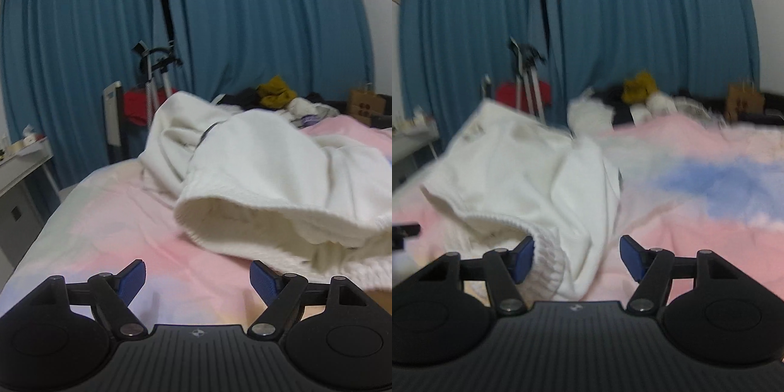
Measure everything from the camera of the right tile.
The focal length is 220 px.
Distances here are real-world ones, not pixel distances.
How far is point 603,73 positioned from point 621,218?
141.9cm

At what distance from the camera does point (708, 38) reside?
119.8 centimetres

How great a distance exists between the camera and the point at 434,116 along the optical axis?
1537 millimetres

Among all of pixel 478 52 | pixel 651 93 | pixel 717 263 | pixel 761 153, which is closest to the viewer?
pixel 717 263

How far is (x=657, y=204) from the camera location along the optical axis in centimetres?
33.1

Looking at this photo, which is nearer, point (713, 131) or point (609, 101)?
point (713, 131)

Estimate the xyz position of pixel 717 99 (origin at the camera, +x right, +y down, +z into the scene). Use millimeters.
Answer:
(998, -719, 1372)

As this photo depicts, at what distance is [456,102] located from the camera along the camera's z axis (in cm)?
150.4

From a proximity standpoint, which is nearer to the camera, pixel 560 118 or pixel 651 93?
pixel 651 93

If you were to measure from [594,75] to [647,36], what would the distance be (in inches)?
19.80

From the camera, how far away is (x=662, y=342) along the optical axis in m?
0.04

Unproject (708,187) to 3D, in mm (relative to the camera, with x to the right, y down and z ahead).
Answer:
(224, -13, 373)

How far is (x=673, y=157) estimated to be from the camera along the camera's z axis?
0.47m

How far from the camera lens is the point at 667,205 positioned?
1.053 ft

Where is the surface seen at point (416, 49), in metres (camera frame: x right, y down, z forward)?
(-1.530, -1.313, 1.215)

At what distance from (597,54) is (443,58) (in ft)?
4.21

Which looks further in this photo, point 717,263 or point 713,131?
point 713,131

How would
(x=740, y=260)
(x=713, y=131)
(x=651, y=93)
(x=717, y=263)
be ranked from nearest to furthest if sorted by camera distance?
(x=717, y=263)
(x=740, y=260)
(x=713, y=131)
(x=651, y=93)

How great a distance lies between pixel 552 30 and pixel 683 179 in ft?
4.84

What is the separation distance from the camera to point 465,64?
1348 millimetres

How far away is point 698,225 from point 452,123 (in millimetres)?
1963

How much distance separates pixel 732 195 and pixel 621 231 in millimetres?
224

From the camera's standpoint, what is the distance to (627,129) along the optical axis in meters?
0.66
